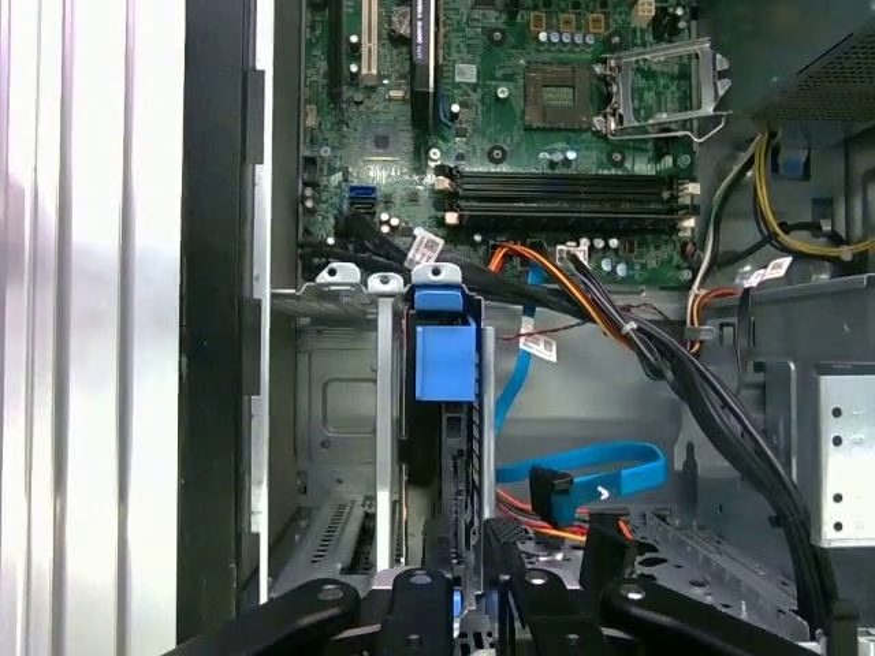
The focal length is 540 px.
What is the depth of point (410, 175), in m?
0.331
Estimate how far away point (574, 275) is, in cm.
29.4
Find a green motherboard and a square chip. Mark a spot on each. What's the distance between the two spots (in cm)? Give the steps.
Green motherboard: pixel (506, 53), depth: about 33.6 cm
Square chip: pixel (557, 89), depth: about 33.6 cm
Difference across the image: about 3.9 cm
Depth difference = 33.6 - 33.6 = 0.0 cm
Total distance = sqrt(difference across the image^2 + depth difference^2) = sqrt(3.9^2 + 0.0^2) = 3.9 cm
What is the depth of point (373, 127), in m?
0.331
